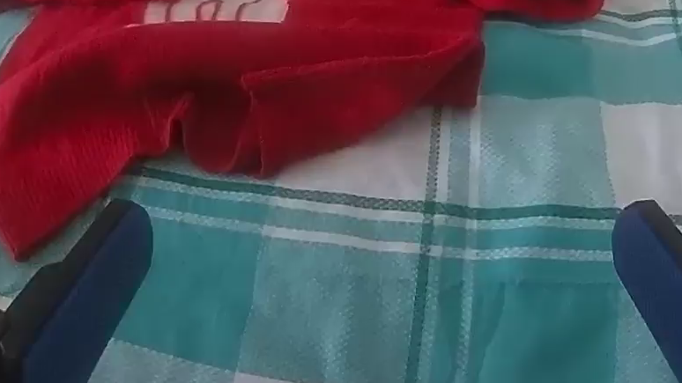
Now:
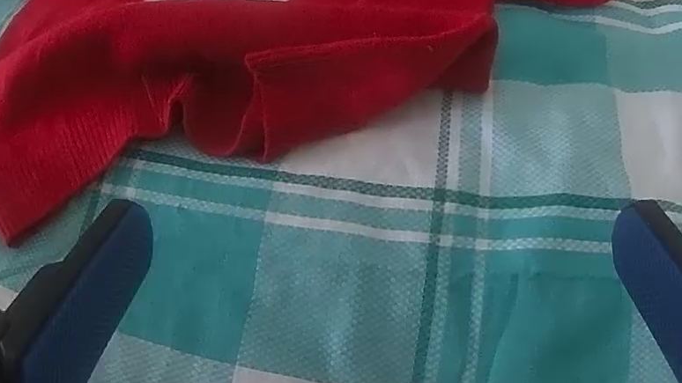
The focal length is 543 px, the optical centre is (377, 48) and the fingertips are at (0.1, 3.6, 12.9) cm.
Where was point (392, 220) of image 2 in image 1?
[384, 232]
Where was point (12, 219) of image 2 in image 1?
[20, 235]
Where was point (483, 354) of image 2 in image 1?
[472, 359]
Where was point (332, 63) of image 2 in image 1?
[325, 82]
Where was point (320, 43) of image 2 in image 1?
[313, 63]
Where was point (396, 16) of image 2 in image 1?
[386, 35]
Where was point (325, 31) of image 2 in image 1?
[318, 51]
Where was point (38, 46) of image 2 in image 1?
[41, 68]
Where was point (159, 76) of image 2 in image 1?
[158, 96]
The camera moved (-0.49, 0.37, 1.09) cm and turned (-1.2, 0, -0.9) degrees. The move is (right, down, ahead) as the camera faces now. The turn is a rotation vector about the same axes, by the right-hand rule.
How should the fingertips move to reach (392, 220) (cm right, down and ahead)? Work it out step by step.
In image 1: (384, 232)
Lens distortion: small
With the camera's turn undone = (384, 232) rotated by (1.2, 0, 0.9) degrees = (381, 219)
Disparity in x = 381 - 392 = -11 px
Pixels from centre = 381 - 377 = 4 px
Depth = (focal length * move right - pixels from centre * move ahead) / disparity = (543 * (-0.49) - 4 * 1.09) / (-11) = (-266.07 - 4.36) / (-11) = -270.43 / (-11) = 24.6 cm
Right of the camera: about 0.7 cm
Down from the camera: about 8.1 cm
From the fingertips = (right, down, depth) - fingertips = (0.7, 8.1, 24.6) - (0.1, 3.6, 12.9) = (0.6, 4.5, 11.7) cm
Would the fingertips close on that exact spot? no
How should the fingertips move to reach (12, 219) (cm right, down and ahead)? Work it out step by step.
In image 1: (20, 235)
Lens distortion: too large to triangulate
Depth by eye: about 22.8 cm
Right of the camera: about -19.2 cm
Down from the camera: about 9.0 cm
From the fingertips = (right, down, depth) - fingertips = (-19.2, 9.0, 22.8) - (0.1, 3.6, 12.9) = (-19.3, 5.4, 9.9) cm
Would the fingertips close on that exact spot? no
